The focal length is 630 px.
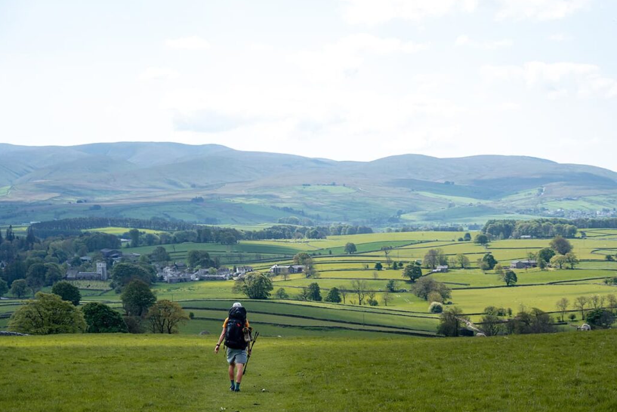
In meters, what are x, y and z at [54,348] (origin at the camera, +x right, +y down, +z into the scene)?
(-12.93, 7.24, 32.25)

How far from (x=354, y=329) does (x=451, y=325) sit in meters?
11.7

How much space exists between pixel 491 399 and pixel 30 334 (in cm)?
4921

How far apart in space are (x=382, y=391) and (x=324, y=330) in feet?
187

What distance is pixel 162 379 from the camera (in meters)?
23.0

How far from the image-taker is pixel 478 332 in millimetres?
76002

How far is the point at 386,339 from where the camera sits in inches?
1732

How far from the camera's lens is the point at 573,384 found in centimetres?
1766

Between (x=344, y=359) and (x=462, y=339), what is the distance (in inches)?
546

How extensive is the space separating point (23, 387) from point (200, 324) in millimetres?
60016

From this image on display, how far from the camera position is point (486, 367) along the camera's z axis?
21.9 meters

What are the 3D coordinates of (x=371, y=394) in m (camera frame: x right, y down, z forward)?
(1.85, 5.56, 18.56)

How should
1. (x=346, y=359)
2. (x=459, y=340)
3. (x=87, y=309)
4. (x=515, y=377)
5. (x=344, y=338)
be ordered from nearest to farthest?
(x=515, y=377), (x=346, y=359), (x=459, y=340), (x=344, y=338), (x=87, y=309)

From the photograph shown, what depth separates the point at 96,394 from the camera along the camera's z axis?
1936 centimetres

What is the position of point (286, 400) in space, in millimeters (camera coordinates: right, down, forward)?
(-677, 5899, 19191)

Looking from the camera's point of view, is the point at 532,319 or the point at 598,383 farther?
the point at 532,319

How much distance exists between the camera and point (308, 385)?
21451 millimetres

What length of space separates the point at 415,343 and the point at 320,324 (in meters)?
42.7

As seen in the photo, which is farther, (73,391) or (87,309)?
(87,309)

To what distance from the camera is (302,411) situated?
55.9 ft

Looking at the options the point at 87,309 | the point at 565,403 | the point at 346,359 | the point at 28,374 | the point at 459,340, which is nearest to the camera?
the point at 565,403

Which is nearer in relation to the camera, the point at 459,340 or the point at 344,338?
the point at 459,340

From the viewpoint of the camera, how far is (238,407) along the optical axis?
18474mm
